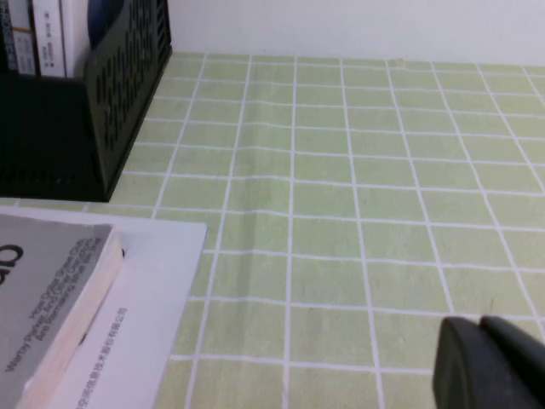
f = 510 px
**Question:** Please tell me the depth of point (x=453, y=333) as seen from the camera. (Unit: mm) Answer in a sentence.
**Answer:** The depth of point (x=453, y=333) is 105 mm.

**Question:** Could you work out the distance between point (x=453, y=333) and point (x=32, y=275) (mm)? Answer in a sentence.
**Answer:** Measured in 3D, the distance from point (x=453, y=333) to point (x=32, y=275) is 229 mm.

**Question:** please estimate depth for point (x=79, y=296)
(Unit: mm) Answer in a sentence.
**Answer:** The z-distance from the camera to point (x=79, y=296) is 259 mm.

